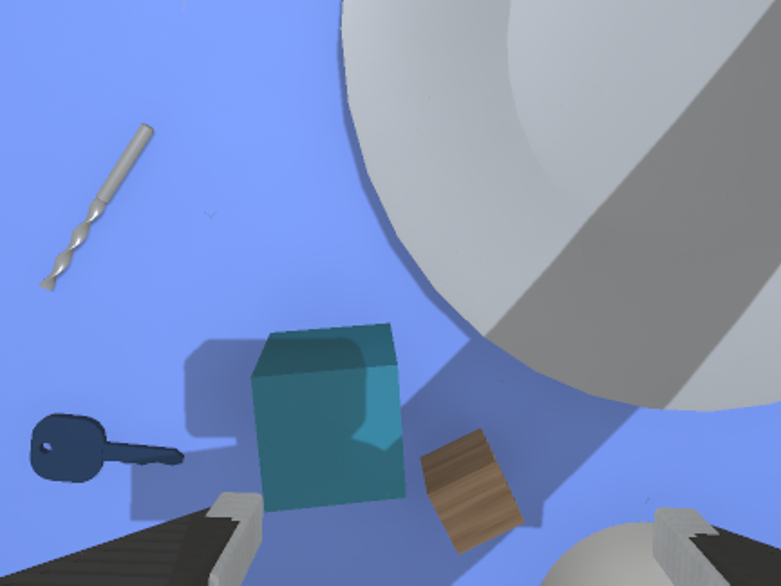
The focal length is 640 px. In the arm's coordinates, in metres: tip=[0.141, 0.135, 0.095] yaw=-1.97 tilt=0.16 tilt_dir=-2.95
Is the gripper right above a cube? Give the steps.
Cube: at (328, 418)
Where the gripper would land: (407, 329)
Gap right in the image: about -0.026 m
Gap up in the image: about -0.014 m
Image right, in the arm's axes = (cos(yaw), sin(yaw)) = (cos(-1.97), sin(-1.97)) = (-0.389, -0.921)
Image up, in the arm's axes = (-sin(yaw), cos(yaw)) = (0.921, -0.389)
Move = gap right * image right + gap up * image up = -0.026 * (-0.389, -0.921) + (-0.014) * (0.921, -0.389) = (-0.003, 0.029) m
Target = tip + move = (0.141, 0.135) + (-0.003, 0.029) = (0.138, 0.164) m
Length of the move = sqrt((-0.003)^2 + 0.029^2) = 0.029 m
Lined up (within 0.02 m)? 0.029 >= 0.02, so no
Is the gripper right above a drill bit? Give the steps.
Drill bit: at (100, 201)
Where the gripper would land: (407, 329)
Gap right in the image: about -0.103 m
Gap up in the image: about 0.043 m
Image right, in the arm's axes = (cos(yaw), sin(yaw)) = (cos(-1.97), sin(-1.97)) = (-0.389, -0.921)
Image up, in the arm's axes = (-sin(yaw), cos(yaw)) = (0.921, -0.389)
Move = gap right * image right + gap up * image up = -0.103 * (-0.389, -0.921) + 0.043 * (0.921, -0.389) = (0.080, 0.078) m
Target = tip + move = (0.141, 0.135) + (0.080, 0.078) = (0.221, 0.213) m
Length of the move = sqrt(0.080^2 + 0.078^2) = 0.112 m
Lined up (within 0.02 m)? 0.112 >= 0.02, so no
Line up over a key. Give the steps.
Key: at (85, 449)
Where the gripper would land: (407, 329)
Gap right in the image: about -0.111 m
Gap up in the image: about -0.043 m
Image right, in the arm's axes = (cos(yaw), sin(yaw)) = (cos(-1.97), sin(-1.97)) = (-0.389, -0.921)
Image up, in the arm's axes = (-sin(yaw), cos(yaw)) = (0.921, -0.389)
Move = gap right * image right + gap up * image up = -0.111 * (-0.389, -0.921) + (-0.043) * (0.921, -0.389) = (0.004, 0.119) m
Target = tip + move = (0.141, 0.135) + (0.004, 0.119) = (0.145, 0.254) m
Length of the move = sqrt(0.004^2 + 0.119^2) = 0.119 m
Lined up before moving (within 0.02 m)? 0.119 >= 0.02, so no
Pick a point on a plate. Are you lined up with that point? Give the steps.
Plate: at (631, 129)
Where the gripper would land: (407, 329)
Gap right in the image: about 0.074 m
Gap up in the image: about 0.074 m
Image right, in the arm's axes = (cos(yaw), sin(yaw)) = (cos(-1.97), sin(-1.97)) = (-0.389, -0.921)
Image up, in the arm's axes = (-sin(yaw), cos(yaw)) = (0.921, -0.389)
Move = gap right * image right + gap up * image up = 0.074 * (-0.389, -0.921) + 0.074 * (0.921, -0.389) = (0.039, -0.097) m
Target = tip + move = (0.141, 0.135) + (0.039, -0.097) = (0.180, 0.038) m
Length of the move = sqrt(0.039^2 + (-0.097)^2) = 0.105 m
Lined up (within 0.02 m)? 0.105 >= 0.02, so no
